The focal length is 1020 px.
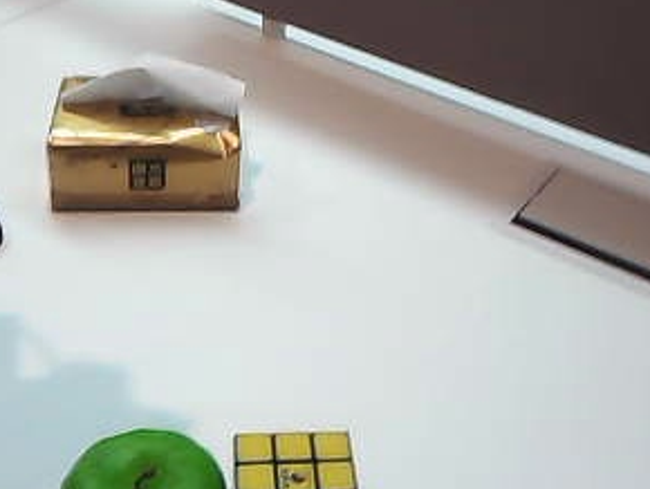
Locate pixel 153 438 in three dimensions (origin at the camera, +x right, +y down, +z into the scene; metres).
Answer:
(-0.080, 0.090, 0.484)

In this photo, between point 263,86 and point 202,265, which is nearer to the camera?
point 202,265

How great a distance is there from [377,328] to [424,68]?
31.5 cm

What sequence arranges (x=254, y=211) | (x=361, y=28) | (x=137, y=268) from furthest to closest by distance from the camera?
1. (x=361, y=28)
2. (x=254, y=211)
3. (x=137, y=268)

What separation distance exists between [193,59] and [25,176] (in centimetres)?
23.0

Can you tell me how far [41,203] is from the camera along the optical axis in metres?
0.736

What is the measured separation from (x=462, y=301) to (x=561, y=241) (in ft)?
0.366

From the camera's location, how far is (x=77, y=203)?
28.54 inches

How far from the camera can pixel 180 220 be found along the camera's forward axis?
733mm

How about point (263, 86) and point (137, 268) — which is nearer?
point (137, 268)

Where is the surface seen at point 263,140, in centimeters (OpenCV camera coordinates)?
(-5.0, -8.5, 82.8)

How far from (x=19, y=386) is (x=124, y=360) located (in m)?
0.062

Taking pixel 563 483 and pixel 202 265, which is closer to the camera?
pixel 563 483

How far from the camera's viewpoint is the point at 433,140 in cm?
85.1

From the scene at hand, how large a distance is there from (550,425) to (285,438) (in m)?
0.183

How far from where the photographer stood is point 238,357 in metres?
0.628

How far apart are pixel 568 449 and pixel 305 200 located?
27.4cm

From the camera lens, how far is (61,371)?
0.606m

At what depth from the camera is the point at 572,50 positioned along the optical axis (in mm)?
803

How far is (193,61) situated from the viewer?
922 mm

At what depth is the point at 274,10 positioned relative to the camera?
0.950 metres

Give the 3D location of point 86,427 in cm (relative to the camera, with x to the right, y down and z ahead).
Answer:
(-13.3, 10.1, 57.4)

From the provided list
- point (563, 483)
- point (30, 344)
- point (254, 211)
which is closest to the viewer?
point (563, 483)
